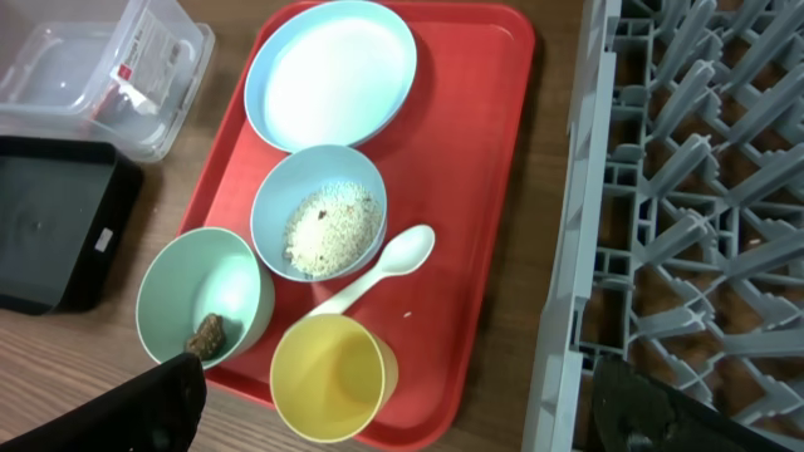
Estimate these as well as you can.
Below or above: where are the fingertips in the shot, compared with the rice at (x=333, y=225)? below
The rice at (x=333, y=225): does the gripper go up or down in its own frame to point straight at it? down
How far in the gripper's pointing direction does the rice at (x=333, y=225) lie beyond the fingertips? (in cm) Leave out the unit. 25.5
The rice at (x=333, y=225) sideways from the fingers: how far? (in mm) 58 left
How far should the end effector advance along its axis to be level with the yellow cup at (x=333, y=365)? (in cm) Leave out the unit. 17.5
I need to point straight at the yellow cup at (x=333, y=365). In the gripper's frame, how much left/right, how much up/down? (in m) 0.052 left, 0.164 down
